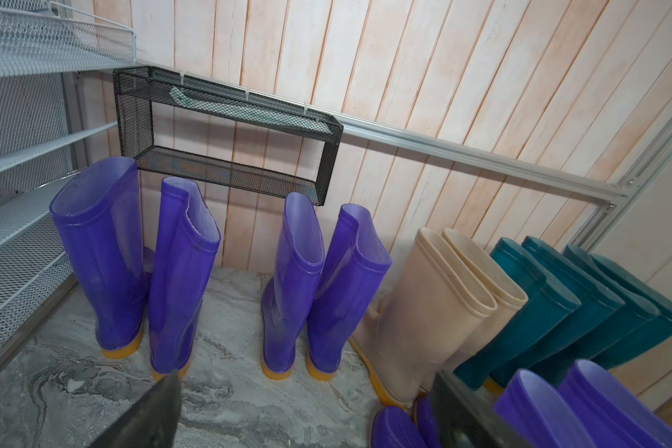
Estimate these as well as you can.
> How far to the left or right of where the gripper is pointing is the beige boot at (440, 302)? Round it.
7in right.
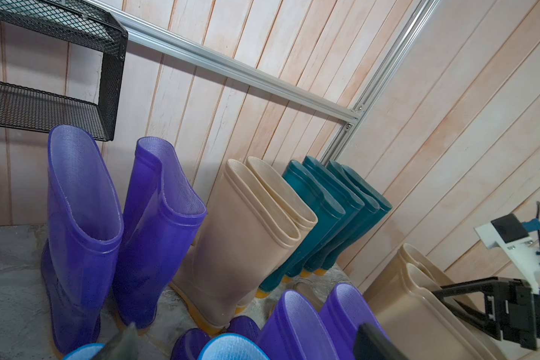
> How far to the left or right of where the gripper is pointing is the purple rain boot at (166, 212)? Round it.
3in left.
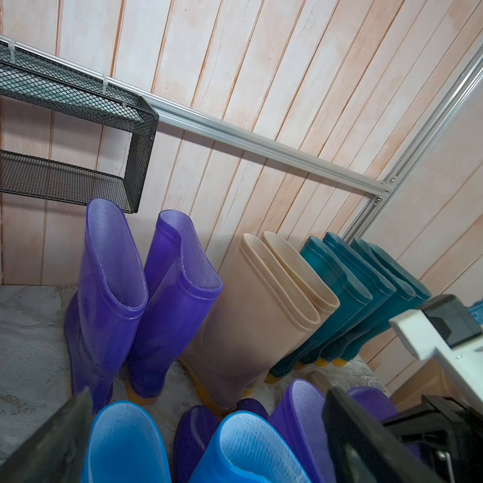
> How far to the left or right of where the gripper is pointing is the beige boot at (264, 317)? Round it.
3in right.
